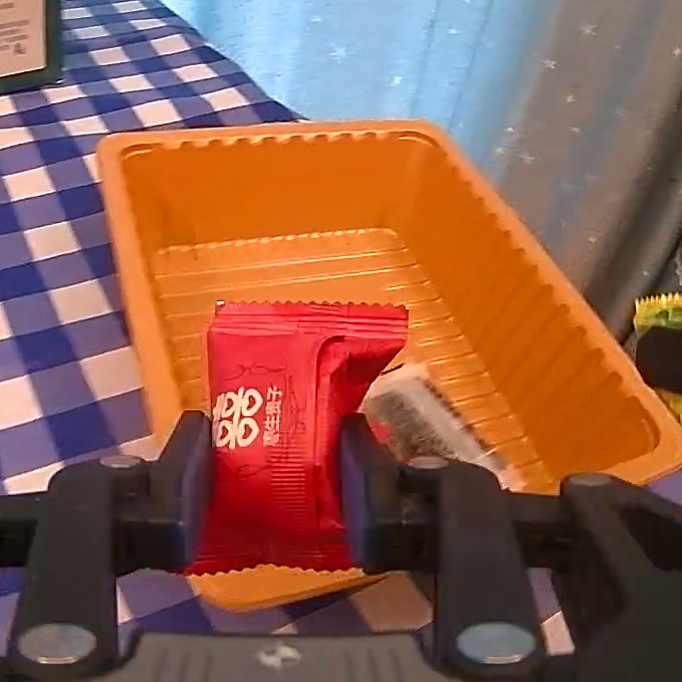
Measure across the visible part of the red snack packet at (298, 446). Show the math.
Physical span ≈ 5.4 cm
Edges: (290, 565), (308, 304)
Span in pixels = sqrt((308 - 290)^2 + (565 - 304)^2) = 262 px
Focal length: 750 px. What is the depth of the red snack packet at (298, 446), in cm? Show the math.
Depth = focal length * physical span / span in pixels = 750 * 5.4 / 262 = 15.5 cm
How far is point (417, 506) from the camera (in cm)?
9.8
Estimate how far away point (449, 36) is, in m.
1.005
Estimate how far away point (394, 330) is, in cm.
15.4
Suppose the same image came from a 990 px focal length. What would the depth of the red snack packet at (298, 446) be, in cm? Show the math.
Depth = focal length * physical span / span in pixels = 990 * 5.4 / 262 = 20.4 cm
